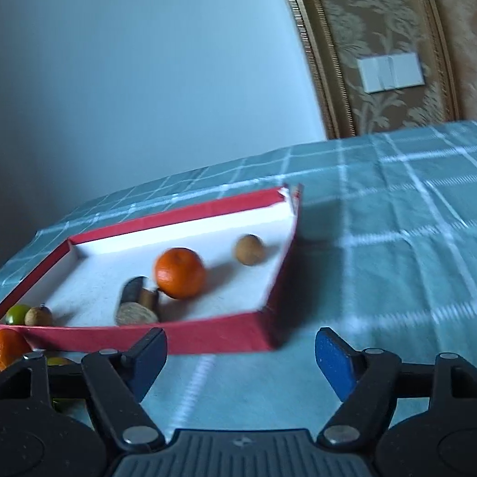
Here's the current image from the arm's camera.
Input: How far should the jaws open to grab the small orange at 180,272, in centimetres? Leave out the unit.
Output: 4.3
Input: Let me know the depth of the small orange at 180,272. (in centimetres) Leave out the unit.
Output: 27.3
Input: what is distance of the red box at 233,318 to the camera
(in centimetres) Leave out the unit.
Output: 19.5
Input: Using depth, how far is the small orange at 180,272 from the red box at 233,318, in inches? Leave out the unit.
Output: 3.7
